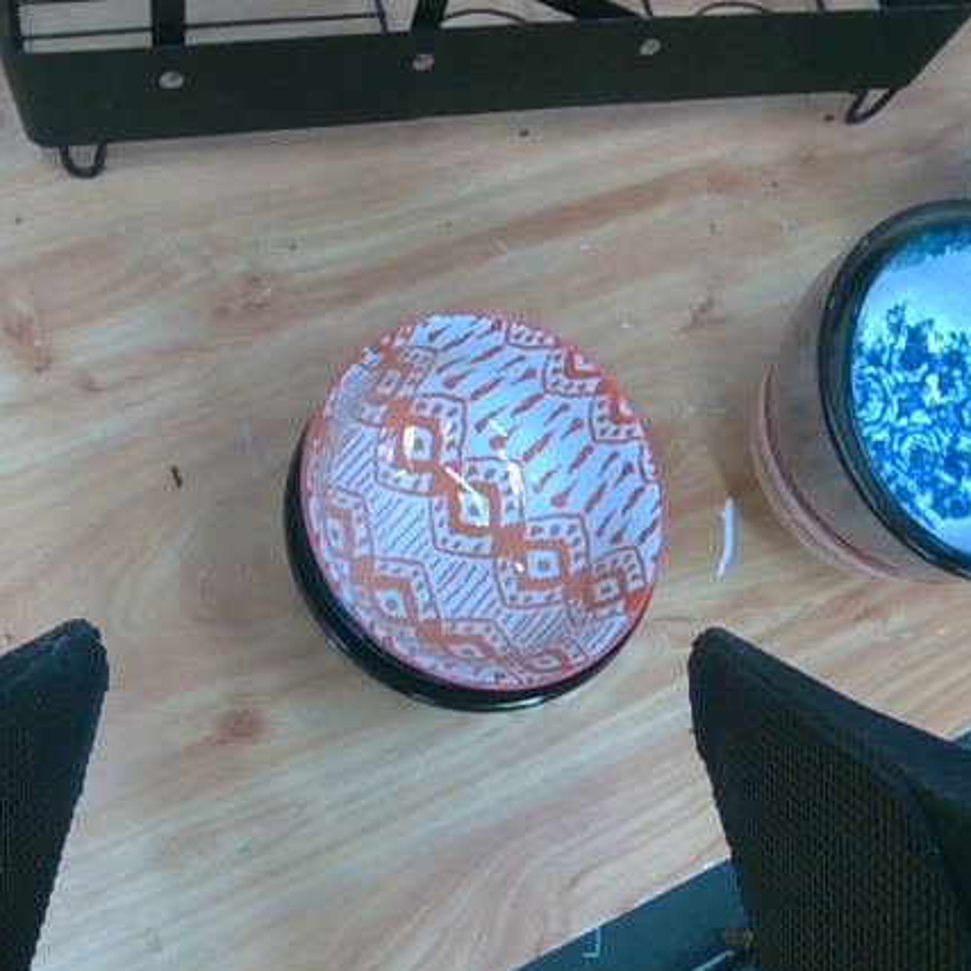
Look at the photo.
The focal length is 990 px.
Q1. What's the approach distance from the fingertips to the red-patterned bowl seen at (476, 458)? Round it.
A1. About 16 centimetres.

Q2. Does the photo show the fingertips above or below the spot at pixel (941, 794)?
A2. Above.

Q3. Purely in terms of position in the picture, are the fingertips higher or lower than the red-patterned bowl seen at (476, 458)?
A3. Lower.

